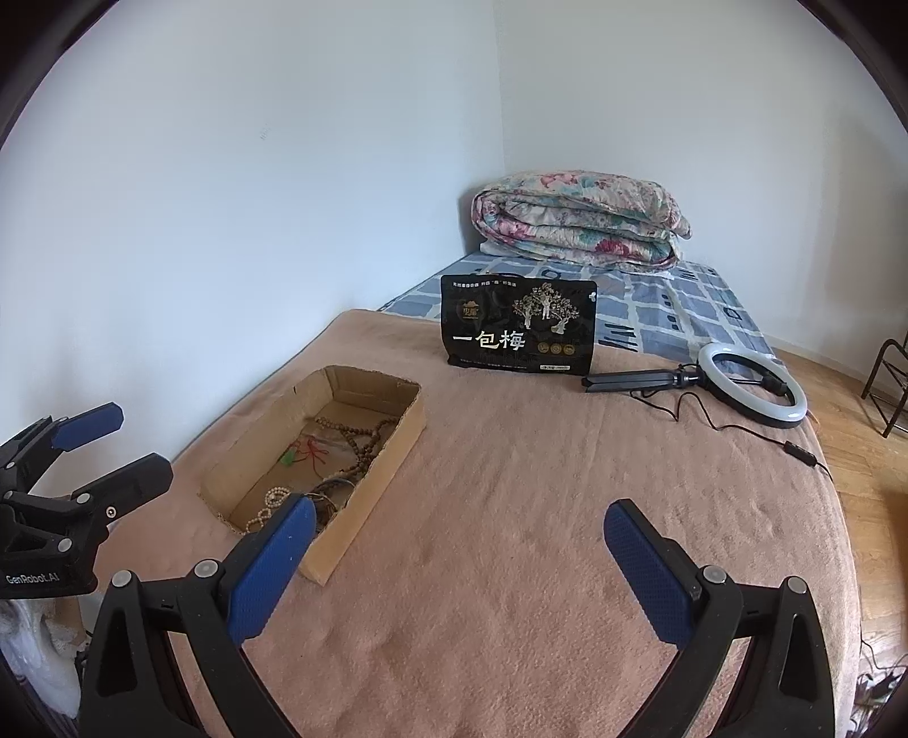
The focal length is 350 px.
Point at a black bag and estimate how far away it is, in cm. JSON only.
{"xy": [499, 321], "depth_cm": 52.1}
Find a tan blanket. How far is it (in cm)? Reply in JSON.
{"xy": [477, 608], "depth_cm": 26.0}
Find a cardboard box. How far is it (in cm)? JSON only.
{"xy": [348, 395], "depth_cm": 49.0}
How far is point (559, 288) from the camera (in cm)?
47.0
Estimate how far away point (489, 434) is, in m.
0.439
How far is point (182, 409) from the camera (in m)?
0.434
